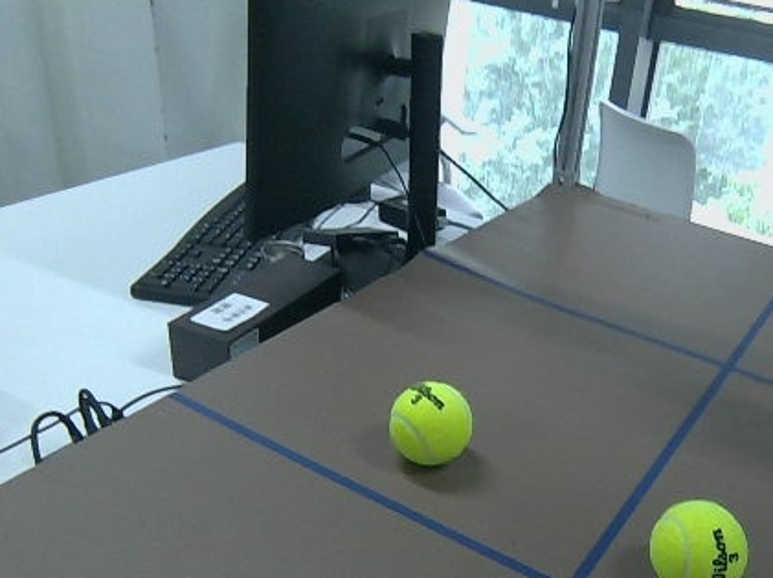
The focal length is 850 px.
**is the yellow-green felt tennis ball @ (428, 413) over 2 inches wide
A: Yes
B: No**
A

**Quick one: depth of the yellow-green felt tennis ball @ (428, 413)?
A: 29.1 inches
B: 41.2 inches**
A

